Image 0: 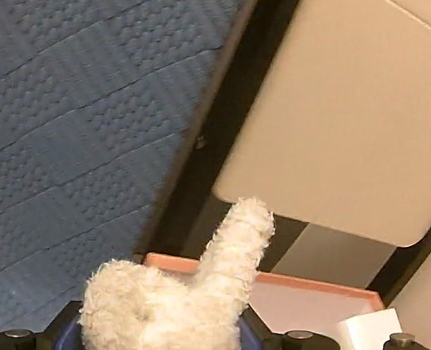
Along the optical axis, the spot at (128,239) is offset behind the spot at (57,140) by 65 millimeters.
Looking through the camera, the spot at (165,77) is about 393 millimeters away.
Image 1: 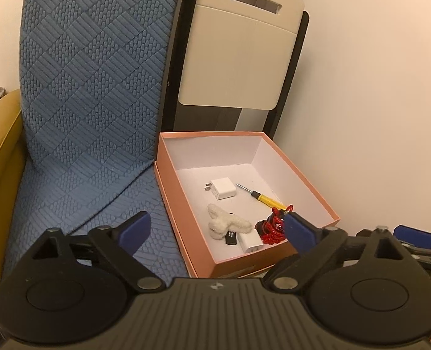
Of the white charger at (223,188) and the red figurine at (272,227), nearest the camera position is the red figurine.
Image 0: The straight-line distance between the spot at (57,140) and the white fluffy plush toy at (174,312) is 319 millimeters.
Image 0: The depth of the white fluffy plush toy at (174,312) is 133 millimeters.
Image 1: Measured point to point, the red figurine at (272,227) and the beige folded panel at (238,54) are 430 millimeters apart.
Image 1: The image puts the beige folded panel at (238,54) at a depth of 523 millimeters.
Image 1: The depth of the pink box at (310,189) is 523 millimeters.
